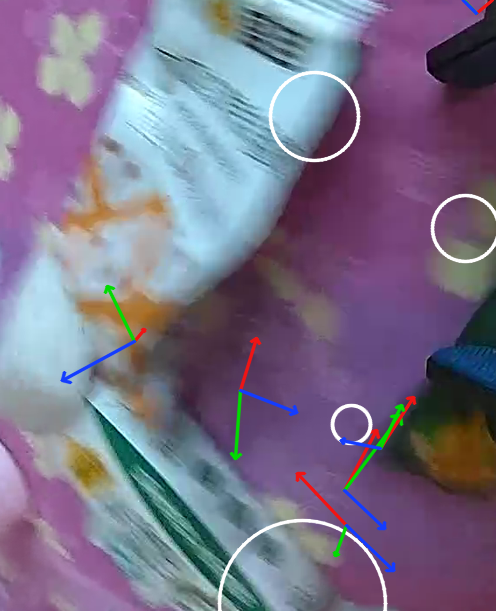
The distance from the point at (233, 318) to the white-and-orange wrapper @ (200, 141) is 2 inches.
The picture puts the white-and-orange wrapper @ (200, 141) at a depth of 6 inches.
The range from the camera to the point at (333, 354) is 6 inches.
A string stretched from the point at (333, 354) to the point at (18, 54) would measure 7 inches.
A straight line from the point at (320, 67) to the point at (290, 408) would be 4 inches long.
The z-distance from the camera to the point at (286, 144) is 4 inches.
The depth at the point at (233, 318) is 7 inches.
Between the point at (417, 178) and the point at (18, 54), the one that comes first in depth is the point at (417, 178).
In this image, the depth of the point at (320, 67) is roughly 4 inches.
